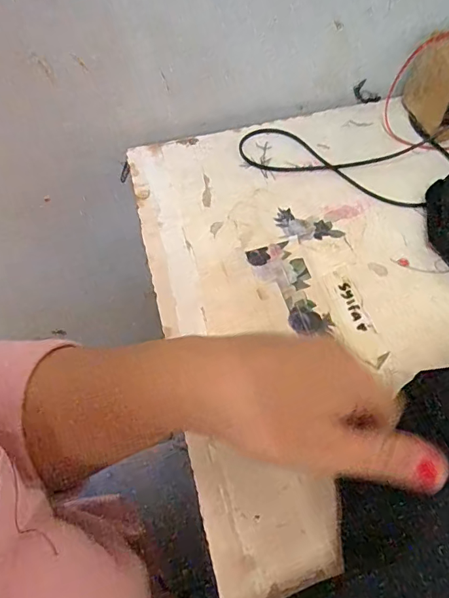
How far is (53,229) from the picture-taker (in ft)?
1.84

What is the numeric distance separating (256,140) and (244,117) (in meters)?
0.05

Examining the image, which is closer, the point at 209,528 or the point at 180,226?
the point at 209,528

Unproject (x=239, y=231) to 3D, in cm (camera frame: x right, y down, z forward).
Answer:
(1.4, -6.2, 40.9)

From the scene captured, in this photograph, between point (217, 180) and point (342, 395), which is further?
point (217, 180)

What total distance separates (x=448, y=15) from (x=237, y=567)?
1.760 ft

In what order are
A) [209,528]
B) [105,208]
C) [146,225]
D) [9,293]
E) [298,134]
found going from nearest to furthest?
1. [209,528]
2. [146,225]
3. [298,134]
4. [105,208]
5. [9,293]

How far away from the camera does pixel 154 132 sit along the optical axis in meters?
0.48

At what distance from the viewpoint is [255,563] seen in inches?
10.86

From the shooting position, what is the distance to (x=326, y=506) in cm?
29.0

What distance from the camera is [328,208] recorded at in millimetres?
414

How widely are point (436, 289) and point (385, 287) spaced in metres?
0.04

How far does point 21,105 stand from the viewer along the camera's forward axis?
0.42 m

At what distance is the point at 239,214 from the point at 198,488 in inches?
9.18

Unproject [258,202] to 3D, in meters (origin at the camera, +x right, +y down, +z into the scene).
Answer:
(0.032, -0.091, 0.427)

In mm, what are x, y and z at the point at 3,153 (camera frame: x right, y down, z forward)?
(-220, -146, 460)

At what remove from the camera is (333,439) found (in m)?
0.21

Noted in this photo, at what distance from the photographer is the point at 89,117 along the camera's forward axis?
44.5cm

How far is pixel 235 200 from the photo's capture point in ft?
1.40

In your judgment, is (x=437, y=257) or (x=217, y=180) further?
(x=217, y=180)

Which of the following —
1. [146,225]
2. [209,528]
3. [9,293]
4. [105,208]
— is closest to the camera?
[209,528]

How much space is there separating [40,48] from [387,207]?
0.32 m

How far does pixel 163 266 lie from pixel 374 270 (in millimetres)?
179
